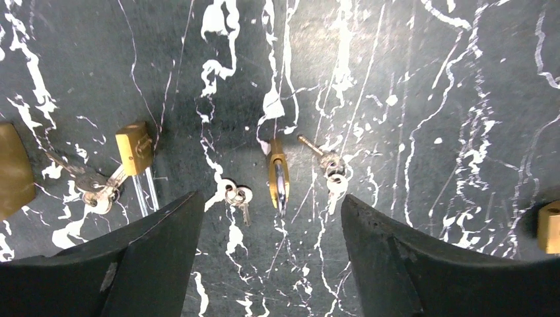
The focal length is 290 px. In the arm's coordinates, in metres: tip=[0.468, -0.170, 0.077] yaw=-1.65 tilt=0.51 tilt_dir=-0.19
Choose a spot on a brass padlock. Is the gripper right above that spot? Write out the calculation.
Brass padlock: at (16, 174)
Going straight down, the gripper lands at: (267, 166)
Gap right in the picture ≈ -0.163 m
Gap up in the picture ≈ -0.006 m
Picture right, in the arm's axes = (cos(yaw), sin(yaw)) = (cos(-1.65), sin(-1.65)) = (-0.079, -0.997)
Picture up, in the arm's axes = (-sin(yaw), cos(yaw)) = (0.997, -0.079)
Move = gap right * picture right + gap up * picture up = -0.163 * (-0.079, -0.997) + (-0.006) * (0.997, -0.079) = (0.007, 0.163) m
Target = tip + move = (0.468, -0.170) + (0.007, 0.163) = (0.475, -0.007) m
Distance to move = sqrt(0.007^2 + 0.163^2) = 0.163 m
Lined up (within 0.02 m)? 0.163 >= 0.02, so no
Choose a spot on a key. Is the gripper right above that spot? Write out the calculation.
Key: at (331, 163)
Going straight down, the gripper lands at: (267, 166)
Gap right in the picture ≈ 0.047 m
Gap up in the picture ≈ -0.005 m
Picture right, in the arm's axes = (cos(yaw), sin(yaw)) = (cos(-1.65), sin(-1.65)) = (-0.079, -0.997)
Picture up, in the arm's axes = (-sin(yaw), cos(yaw)) = (0.997, -0.079)
Move = gap right * picture right + gap up * picture up = 0.047 * (-0.079, -0.997) + (-0.005) * (0.997, -0.079) = (-0.009, -0.046) m
Target = tip + move = (0.468, -0.170) + (-0.009, -0.046) = (0.459, -0.216) m
Distance to move = sqrt((-0.009)^2 + (-0.046)^2) = 0.047 m
Lined up (within 0.02 m)? 0.047 >= 0.02, so no
